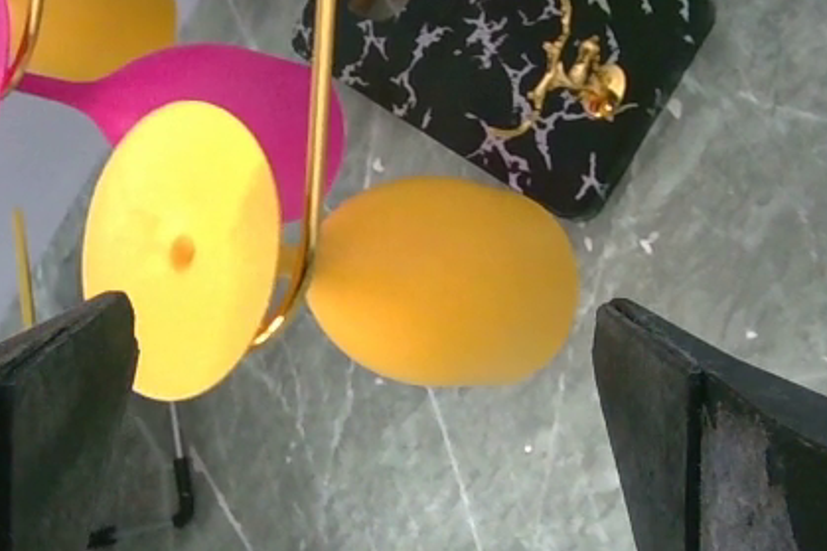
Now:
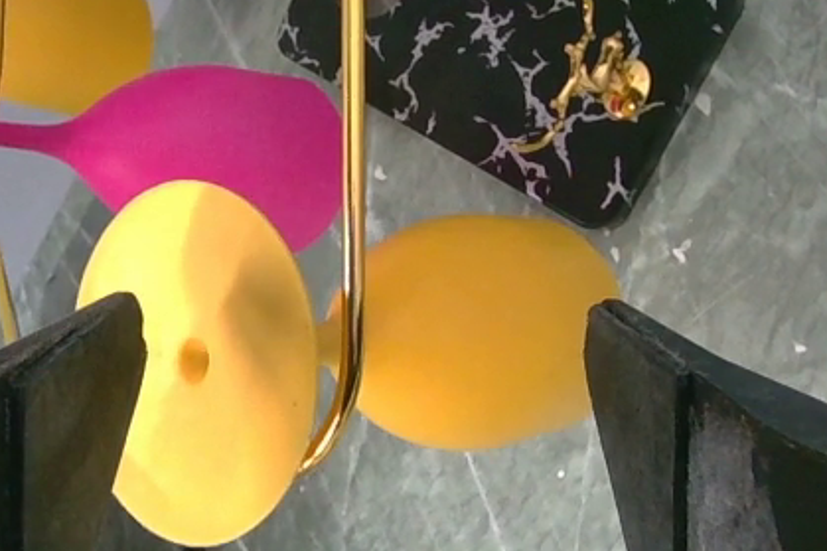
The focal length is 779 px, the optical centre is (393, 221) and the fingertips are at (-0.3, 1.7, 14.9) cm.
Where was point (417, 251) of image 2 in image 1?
[389, 199]
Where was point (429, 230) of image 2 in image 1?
[402, 184]
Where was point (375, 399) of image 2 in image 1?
[338, 318]
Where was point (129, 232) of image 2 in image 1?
[137, 146]
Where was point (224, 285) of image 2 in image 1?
[210, 189]
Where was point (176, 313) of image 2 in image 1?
[170, 213]
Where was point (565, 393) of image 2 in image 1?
[518, 341]
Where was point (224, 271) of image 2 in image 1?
[213, 181]
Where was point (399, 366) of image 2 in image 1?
[365, 293]
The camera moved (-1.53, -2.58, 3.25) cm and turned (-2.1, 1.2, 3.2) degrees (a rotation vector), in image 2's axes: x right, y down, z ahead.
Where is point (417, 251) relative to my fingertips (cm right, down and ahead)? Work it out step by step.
Same point in image 1: (389, 199)
Lens distortion: small
With the camera's turn undone = (389, 199) rotated by (2.1, -1.2, -3.2) degrees = (371, 171)
Parallax in y = 171 - 251 = -80 px
Pixels from centre = 171 - 221 = -50 px
Depth = (focal length * move down - pixels from centre * move ahead) / parallax = (779 * (-2.58) - (-50) * 3.25) / (-80) = (-2009.82 - (-162.5)) / (-80) = -1847.32 / (-80) = 23.1 cm
Right of the camera = (x - centre x) * depth / focal length = (417 - 393) * 23.1 / 779 = 0.7 cm
Down from the camera = (y - centre y) * depth / focal length = (251 - 221) * 23.1 / 779 = 0.9 cm
From the fingertips = (right, down, depth) - fingertips = (0.7, 0.9, 23.1) - (-0.3, 1.7, 14.9) = (1.0, -0.8, 8.2) cm
Between the fingers? no
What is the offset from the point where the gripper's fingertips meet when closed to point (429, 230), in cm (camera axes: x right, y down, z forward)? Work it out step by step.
Same point in image 1: (402, 184)
Lens distortion: small
With the camera's turn undone = (402, 184) rotated by (2.1, -1.2, -3.2) degrees = (383, 155)
Parallax in y = 155 - 230 = -75 px
Pixels from centre = 155 - 221 = -66 px
Depth = (focal length * move down - pixels from centre * move ahead) / parallax = (779 * (-2.58) - (-66) * 3.25) / (-75) = (-2009.82 - (-214.5)) / (-75) = -1795.32 / (-75) = 23.9 cm
Right of the camera = (x - centre x) * depth / focal length = (429 - 393) * 23.9 / 779 = 1.1 cm
Down from the camera = (y - centre y) * depth / focal length = (230 - 221) * 23.9 / 779 = 0.3 cm
From the fingertips = (right, down, depth) - fingertips = (1.1, 0.3, 23.9) - (-0.3, 1.7, 14.9) = (1.4, -1.4, 9.0) cm
Between the fingers? no
